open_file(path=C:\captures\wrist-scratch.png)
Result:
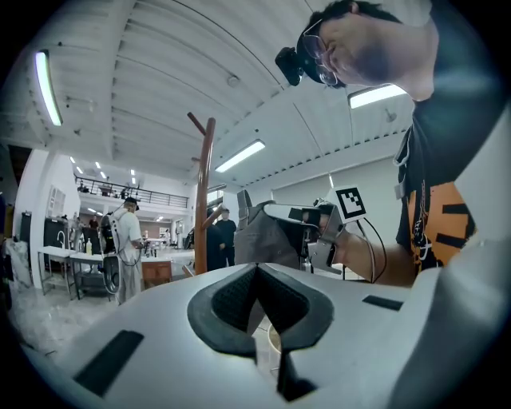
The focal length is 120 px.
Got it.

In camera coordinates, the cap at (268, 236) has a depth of 22 cm.
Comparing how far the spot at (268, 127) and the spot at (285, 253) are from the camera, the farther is the spot at (268, 127).
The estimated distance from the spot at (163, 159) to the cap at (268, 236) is 330 cm.
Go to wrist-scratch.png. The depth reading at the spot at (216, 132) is 186 cm.
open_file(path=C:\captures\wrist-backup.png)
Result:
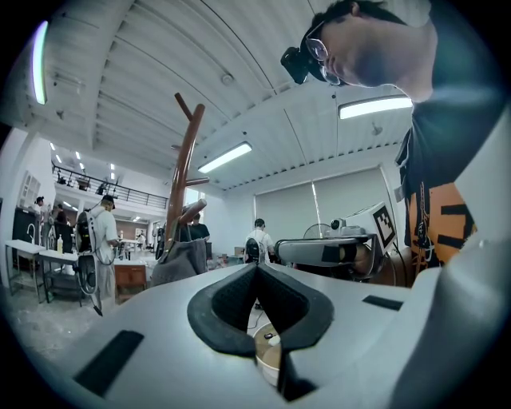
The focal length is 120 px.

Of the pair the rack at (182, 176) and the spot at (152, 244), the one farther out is the spot at (152, 244).
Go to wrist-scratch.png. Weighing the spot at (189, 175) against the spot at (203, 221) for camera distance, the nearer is the spot at (203, 221).
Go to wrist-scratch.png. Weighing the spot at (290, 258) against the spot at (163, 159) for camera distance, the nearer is the spot at (290, 258).
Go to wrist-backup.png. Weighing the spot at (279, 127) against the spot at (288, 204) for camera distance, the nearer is the spot at (279, 127).
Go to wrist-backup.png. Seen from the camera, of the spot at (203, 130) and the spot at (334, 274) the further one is the spot at (203, 130).
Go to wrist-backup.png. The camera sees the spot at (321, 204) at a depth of 283 cm.
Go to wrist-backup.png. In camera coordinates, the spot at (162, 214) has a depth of 489 cm.
